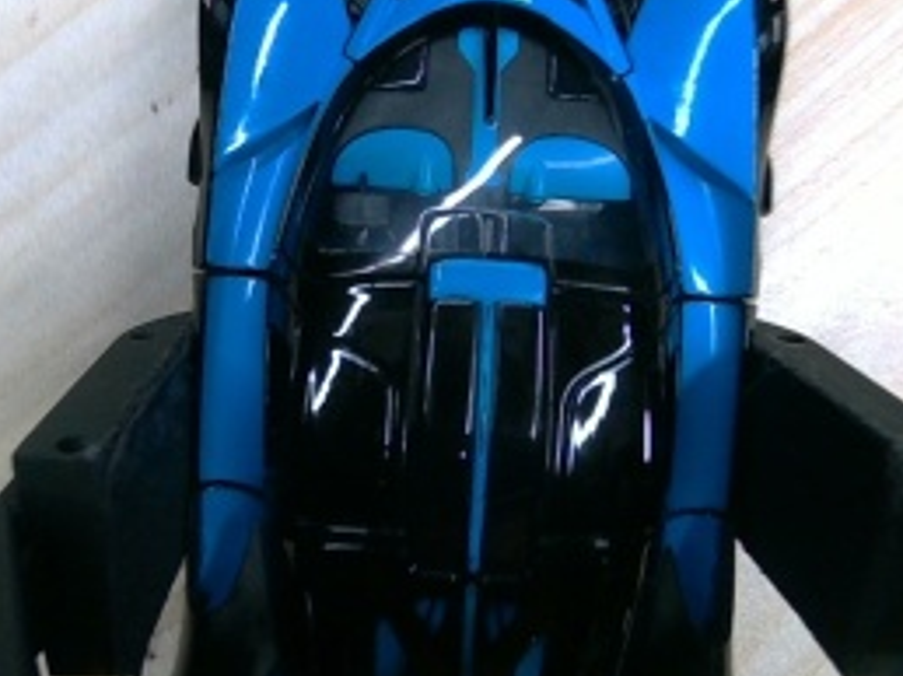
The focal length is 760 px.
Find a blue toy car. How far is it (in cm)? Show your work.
Position in the image: (488, 57)
Opposite edges: (196, 300), (752, 322)
Apparent size = √((752 − 196)² + (322 − 300)²) = 556 px
Actual size ≈ 5.9 cm
Depth = focal length × actual size / apparent size = 760 × 5.9 / 556 = 8.1 cm
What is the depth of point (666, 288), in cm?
7.9
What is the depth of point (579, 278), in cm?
7.9
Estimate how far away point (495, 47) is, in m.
0.080
